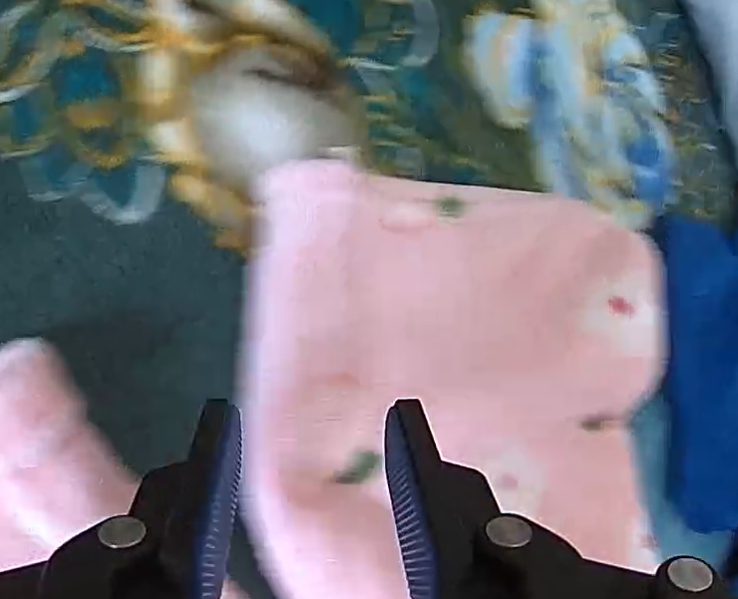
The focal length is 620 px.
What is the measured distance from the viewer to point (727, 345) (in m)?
0.321

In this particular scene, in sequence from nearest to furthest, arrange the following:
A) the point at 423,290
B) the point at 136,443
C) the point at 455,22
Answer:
1. the point at 136,443
2. the point at 423,290
3. the point at 455,22

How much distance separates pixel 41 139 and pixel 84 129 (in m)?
0.014

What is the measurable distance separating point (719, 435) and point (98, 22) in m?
0.366

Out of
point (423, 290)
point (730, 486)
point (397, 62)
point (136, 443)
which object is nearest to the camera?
point (136, 443)

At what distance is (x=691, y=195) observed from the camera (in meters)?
0.392

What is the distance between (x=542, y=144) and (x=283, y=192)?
0.520 feet

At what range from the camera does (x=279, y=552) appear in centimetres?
15.8

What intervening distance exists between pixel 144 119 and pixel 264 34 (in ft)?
0.199

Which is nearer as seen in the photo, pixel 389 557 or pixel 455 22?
pixel 389 557

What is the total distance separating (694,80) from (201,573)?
0.533m

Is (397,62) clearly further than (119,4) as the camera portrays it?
Yes

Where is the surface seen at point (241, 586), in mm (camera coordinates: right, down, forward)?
(-35, 84, 162)

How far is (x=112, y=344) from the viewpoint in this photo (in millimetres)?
155

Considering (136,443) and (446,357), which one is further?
(446,357)

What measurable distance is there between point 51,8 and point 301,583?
0.614ft

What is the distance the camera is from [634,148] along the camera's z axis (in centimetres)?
35.0

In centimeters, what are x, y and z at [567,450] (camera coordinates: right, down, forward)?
(8.2, 6.2, 23.6)

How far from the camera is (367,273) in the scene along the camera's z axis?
19.7 cm

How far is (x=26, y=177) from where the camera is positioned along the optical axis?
147 millimetres

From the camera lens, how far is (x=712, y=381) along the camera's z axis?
12.37 inches

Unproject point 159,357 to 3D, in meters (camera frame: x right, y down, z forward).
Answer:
(-0.058, 0.017, 0.163)

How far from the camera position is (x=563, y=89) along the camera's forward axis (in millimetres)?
315
